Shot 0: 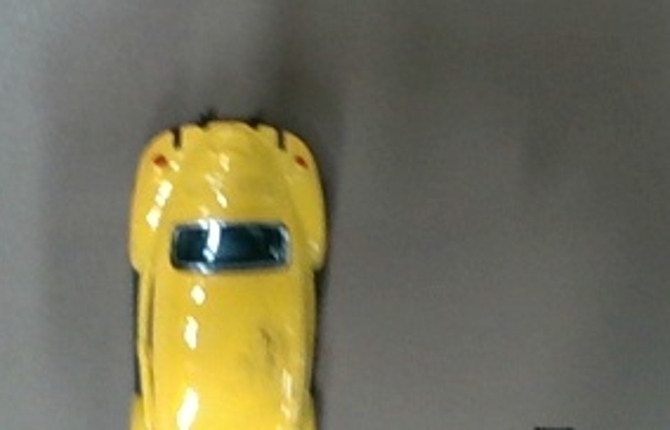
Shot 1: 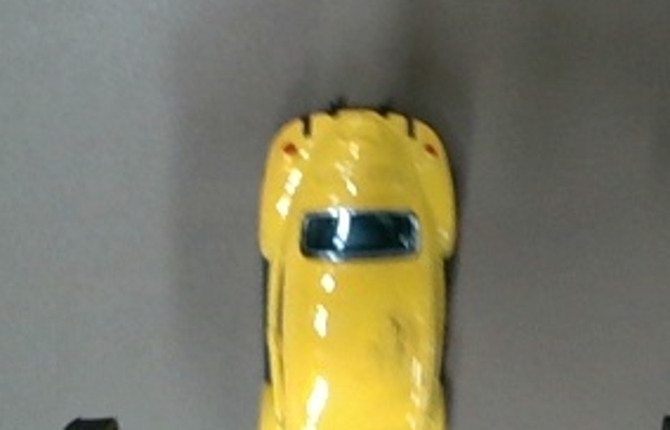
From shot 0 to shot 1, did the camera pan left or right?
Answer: left
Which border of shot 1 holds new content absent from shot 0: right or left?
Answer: left
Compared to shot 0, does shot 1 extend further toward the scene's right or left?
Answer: left
